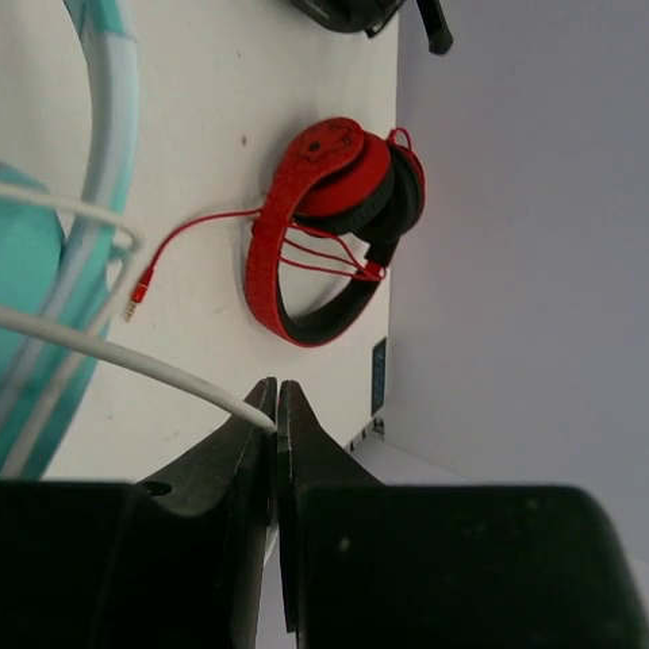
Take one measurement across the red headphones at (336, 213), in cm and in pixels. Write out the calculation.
True size: about 16.7 cm
Opposite edges: (273, 331), (378, 137)
Size in pixels = sqrt((378 - 273)^2 + (331 - 137)^2) = 221 px
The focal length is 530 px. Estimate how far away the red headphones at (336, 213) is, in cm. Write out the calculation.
Depth = focal length * true size / size in pixels = 530 * 16.7 / 221 = 40.0 cm
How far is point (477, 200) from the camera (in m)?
0.523
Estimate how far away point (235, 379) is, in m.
0.453
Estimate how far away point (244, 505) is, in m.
0.040
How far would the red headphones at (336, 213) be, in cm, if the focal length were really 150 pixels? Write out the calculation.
Depth = focal length * true size / size in pixels = 150 * 16.7 / 221 = 11.3 cm
